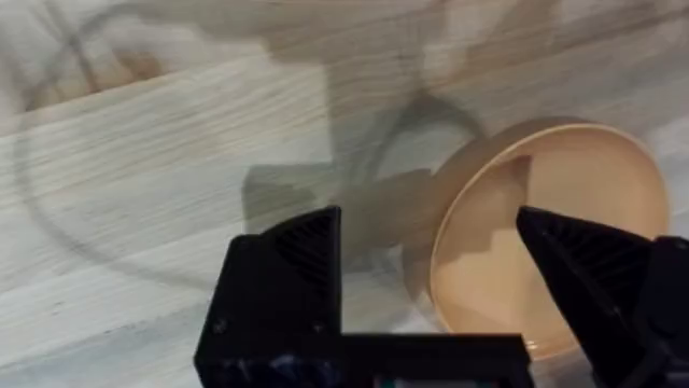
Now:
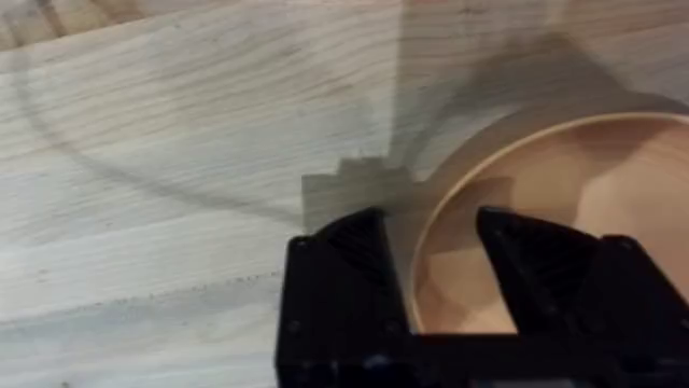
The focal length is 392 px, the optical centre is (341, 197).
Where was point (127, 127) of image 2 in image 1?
[145, 161]
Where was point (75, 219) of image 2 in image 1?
[93, 247]
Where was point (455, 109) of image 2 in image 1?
[402, 127]
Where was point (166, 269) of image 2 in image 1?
[173, 288]
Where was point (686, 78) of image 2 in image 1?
[555, 94]
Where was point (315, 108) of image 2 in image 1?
[297, 134]
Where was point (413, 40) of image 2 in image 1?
[365, 79]
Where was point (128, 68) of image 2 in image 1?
[148, 113]
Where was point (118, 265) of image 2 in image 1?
[129, 289]
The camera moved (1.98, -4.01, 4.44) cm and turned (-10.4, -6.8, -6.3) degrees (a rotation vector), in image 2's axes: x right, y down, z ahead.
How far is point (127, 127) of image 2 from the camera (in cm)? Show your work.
Same point in image 1: (145, 161)
Lens distortion: small
Without the rotation = (145, 161) rotated by (10.4, 6.8, 6.3) degrees = (203, 72)
Disparity in x = 203 - 127 = 76 px
Pixels from centre = 203 - 341 = -138 px
Depth = (focal length * move right - pixels from centre * move ahead) / disparity = (392 * 1.98 - (-138) * 4.44) / 76 = (776.16 - (-612.72)) / 76 = 1388.88 / 76 = 18.3 cm
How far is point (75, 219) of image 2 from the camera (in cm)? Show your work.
Same point in image 1: (93, 247)
Lens distortion: small
Without the rotation = (93, 247) rotated by (10.4, 6.8, 6.3) degrees = (154, 151)
Disparity in x = 154 - 75 = 79 px
Pixels from centre = 154 - 341 = -187 px
Depth = (focal length * move right - pixels from centre * move ahead) / disparity = (392 * 1.98 - (-187) * 4.44) / 79 = (776.16 - (-830.28)) / 79 = 1606.44 / 79 = 20.3 cm
